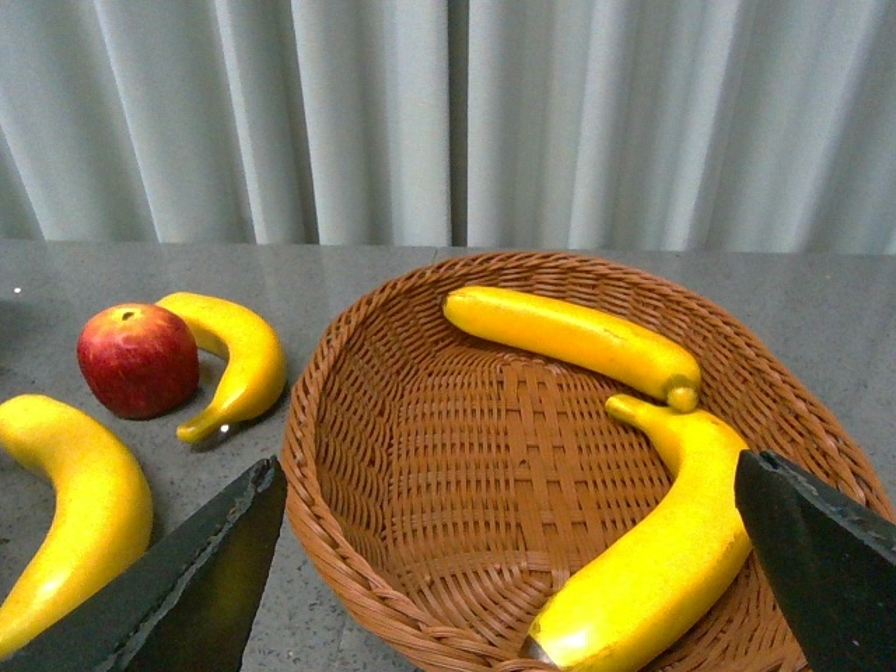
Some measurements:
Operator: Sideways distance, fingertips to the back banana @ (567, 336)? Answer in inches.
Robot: Roughly 2.8 inches to the right for the back banana @ (567, 336).
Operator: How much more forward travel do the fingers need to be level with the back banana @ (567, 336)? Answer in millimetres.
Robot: 248 millimetres from the fingertips.
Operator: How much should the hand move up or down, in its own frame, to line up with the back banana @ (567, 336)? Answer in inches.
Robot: The up/down move of the end effector in its own frame that lines it up with the back banana @ (567, 336) is 4.4 inches down.
